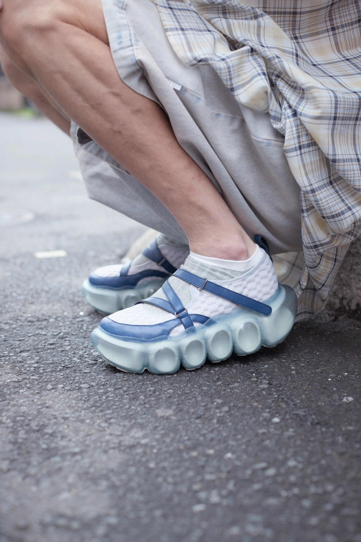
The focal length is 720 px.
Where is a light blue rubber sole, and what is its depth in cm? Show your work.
Location: (203, 339)
Endpoints: (104, 359), (294, 318)
Size in pixels = √((294 - 104)² + (359 - 318)²) = 194 px
True size ≈ 27.5 cm
Depth = focal length · true size / size in pixels = 720 · 27.5 / 194 = 102.1 cm
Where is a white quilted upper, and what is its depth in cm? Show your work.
Location: (206, 300)
Endpoints: (112, 320), (276, 279)
Size in pixels = √((276 - 112)² + (320 - 279)²) = 169 px
True size ≈ 24.1 cm
Depth = focal length · true size / size in pixels = 720 · 24.1 / 169 = 102.7 cm
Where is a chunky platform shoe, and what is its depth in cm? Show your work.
Location: (198, 322)
Endpoints: (96, 348), (296, 298)
Size in pixels = √((296 - 96)² + (348 - 298)²) = 206 px
True size ≈ 29.2 cm
Depth = focal length · true size / size in pixels = 720 · 29.2 / 206 = 102.1 cm
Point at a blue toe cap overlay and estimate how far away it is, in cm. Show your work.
Location: (145, 329)
Endpoints: (103, 330), (209, 318)
Size in pixels = √((209 - 103)² + (330 - 318)²) = 107 px
True size ≈ 14.8 cm
Depth = focal length · true size / size in pixels = 720 · 14.8 / 107 = 99.6 cm
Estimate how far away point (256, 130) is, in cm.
101.3
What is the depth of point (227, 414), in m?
0.920
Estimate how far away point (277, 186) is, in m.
1.060
